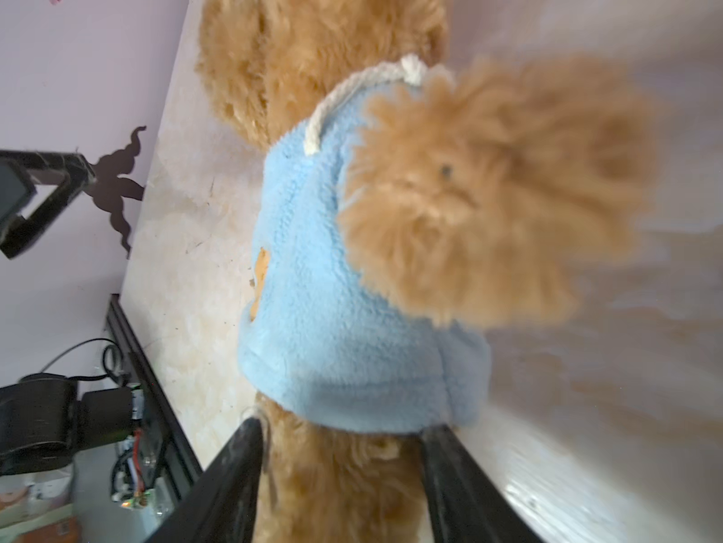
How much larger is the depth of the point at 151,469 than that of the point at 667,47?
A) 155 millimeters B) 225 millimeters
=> B
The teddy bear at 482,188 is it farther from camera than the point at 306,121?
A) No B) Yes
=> A
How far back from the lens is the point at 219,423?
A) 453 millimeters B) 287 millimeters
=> B
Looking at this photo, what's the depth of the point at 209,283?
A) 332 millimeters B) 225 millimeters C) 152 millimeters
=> A
